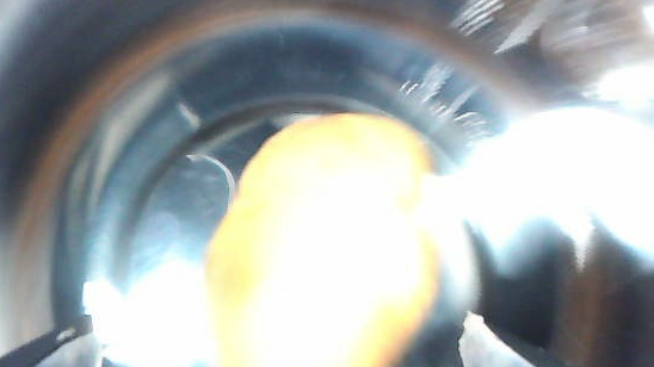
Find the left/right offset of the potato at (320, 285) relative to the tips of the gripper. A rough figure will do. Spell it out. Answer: Right one centimetre
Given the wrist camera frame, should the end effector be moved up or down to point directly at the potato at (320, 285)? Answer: Up
